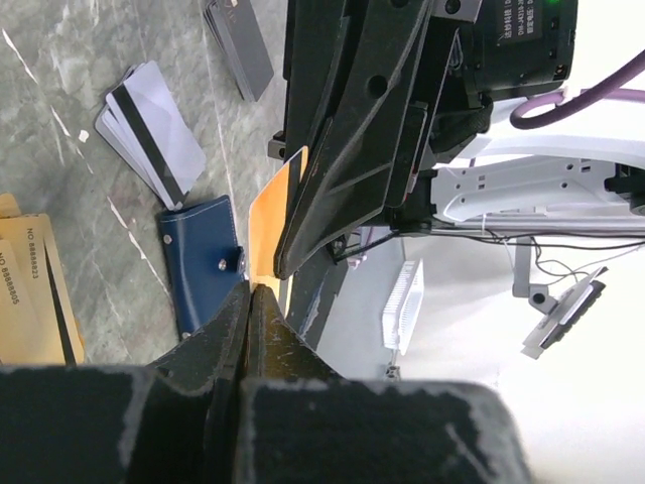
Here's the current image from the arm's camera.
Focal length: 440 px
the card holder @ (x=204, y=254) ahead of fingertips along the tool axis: 117 millimetres.
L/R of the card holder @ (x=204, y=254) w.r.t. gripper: Left.
